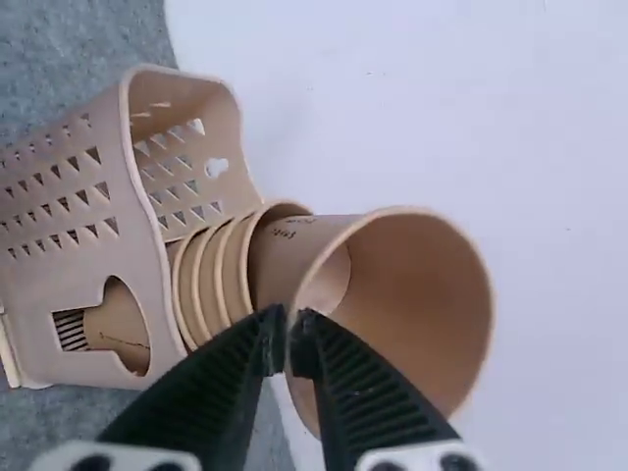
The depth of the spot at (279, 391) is 47.4 cm.
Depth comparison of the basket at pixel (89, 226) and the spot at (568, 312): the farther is the spot at (568, 312).
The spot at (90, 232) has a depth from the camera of 20.0 cm.
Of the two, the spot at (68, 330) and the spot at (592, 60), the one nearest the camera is the spot at (68, 330).
